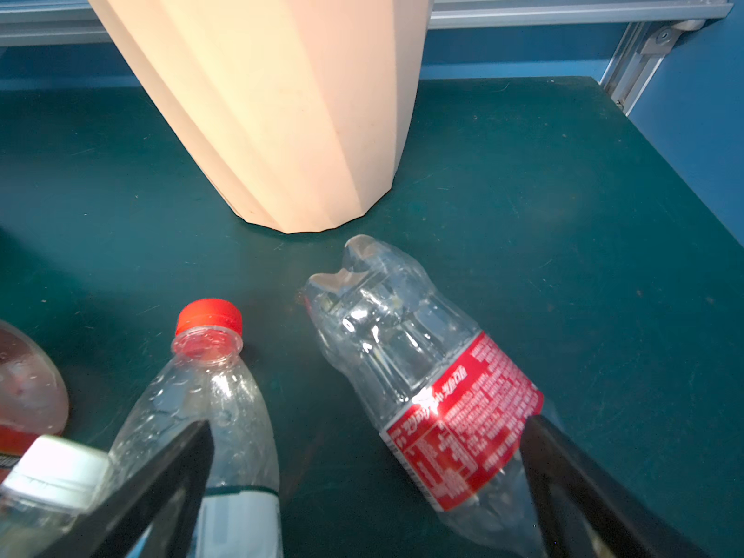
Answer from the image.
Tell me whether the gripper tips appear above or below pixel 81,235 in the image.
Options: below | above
below
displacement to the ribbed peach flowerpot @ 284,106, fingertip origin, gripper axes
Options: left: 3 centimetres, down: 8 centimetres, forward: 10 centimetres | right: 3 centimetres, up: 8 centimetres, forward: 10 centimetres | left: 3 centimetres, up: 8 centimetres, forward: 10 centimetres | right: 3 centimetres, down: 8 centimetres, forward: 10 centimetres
left: 3 centimetres, up: 8 centimetres, forward: 10 centimetres
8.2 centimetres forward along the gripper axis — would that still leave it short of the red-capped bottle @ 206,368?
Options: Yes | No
No
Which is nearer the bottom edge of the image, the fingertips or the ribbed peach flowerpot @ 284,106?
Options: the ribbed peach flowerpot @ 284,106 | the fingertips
the fingertips
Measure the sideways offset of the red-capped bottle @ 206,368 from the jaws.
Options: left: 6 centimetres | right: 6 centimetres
left: 6 centimetres
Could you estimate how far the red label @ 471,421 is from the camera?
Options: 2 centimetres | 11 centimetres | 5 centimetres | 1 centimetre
11 centimetres
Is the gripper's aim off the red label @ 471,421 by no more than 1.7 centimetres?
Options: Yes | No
No
